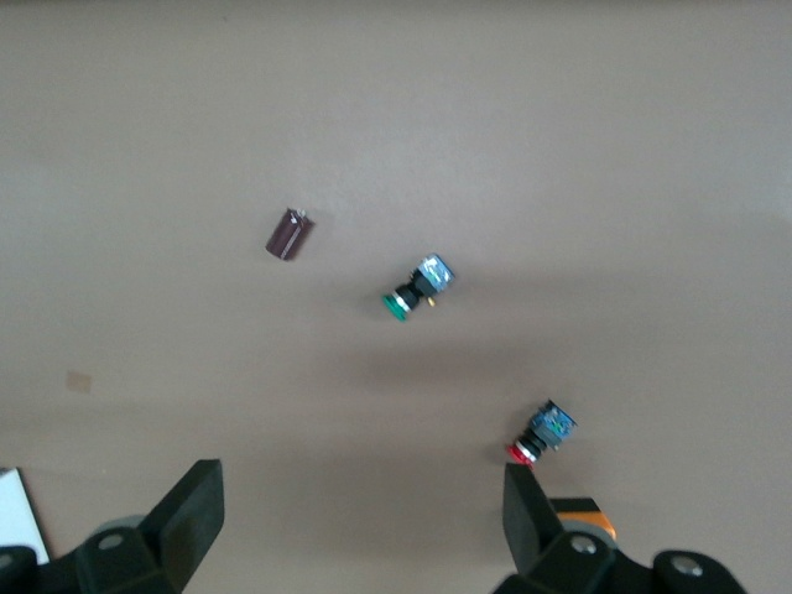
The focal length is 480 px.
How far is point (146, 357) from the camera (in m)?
0.563
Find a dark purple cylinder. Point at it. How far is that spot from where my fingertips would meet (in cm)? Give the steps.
Where the fingertips would meet: pixel (367, 473), depth ≈ 16.4 cm
Dark purple cylinder: pixel (295, 225), depth ≈ 51.0 cm
Forward = object depth - fingertip depth = 51.0 - 16.4 = 34.6 cm
Right of the fingertips ≈ -10.0 cm
Down from the fingertips ≈ -13.8 cm
Distance = sqrt(forward^2 + right^2 + down^2) = sqrt(34.6^2 + (-10.0)^2 + (-13.8)^2) = 38.6 cm
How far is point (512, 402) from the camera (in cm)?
56.0
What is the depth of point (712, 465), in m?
0.565
